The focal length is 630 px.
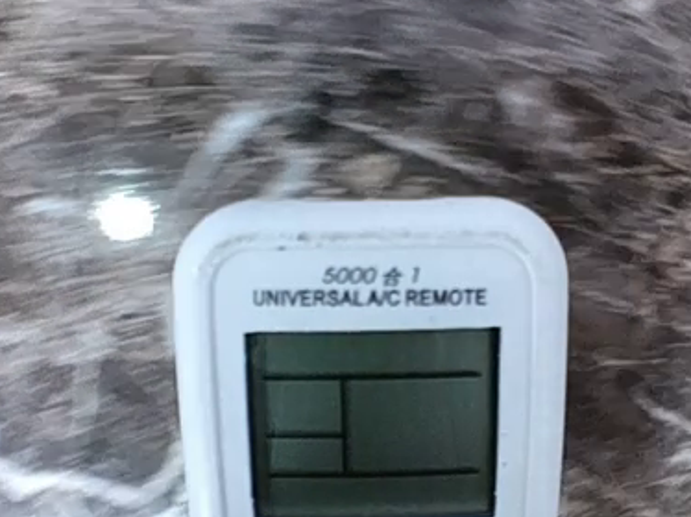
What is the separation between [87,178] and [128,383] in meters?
0.05

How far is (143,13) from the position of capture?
140mm

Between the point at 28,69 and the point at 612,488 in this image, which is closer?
the point at 612,488

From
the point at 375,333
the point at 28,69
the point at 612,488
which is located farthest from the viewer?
the point at 28,69

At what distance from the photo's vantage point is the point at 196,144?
0.14 meters

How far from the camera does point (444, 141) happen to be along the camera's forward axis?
0.13 metres

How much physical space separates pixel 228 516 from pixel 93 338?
0.08 meters

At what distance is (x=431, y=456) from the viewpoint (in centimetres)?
7.5

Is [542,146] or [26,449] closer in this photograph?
[542,146]

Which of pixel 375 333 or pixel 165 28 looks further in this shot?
pixel 165 28

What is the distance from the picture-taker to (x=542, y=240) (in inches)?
2.94

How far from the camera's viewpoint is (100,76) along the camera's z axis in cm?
14.2

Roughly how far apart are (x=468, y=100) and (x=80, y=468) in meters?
0.13

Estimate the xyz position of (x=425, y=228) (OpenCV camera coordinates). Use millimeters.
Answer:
(9, -4, 74)

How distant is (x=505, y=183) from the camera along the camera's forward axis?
127mm

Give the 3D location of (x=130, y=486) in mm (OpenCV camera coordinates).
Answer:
(-53, 56, 142)

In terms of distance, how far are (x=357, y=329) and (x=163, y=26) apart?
101 millimetres

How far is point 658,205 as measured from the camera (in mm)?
121

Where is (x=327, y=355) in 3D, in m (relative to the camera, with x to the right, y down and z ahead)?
(-0.002, 0.012, 0.075)

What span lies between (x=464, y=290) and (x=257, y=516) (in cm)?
3.9

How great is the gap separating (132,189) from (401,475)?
0.10 meters

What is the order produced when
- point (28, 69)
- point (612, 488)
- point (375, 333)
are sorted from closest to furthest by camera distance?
1. point (375, 333)
2. point (612, 488)
3. point (28, 69)

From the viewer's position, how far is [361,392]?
2.96 inches
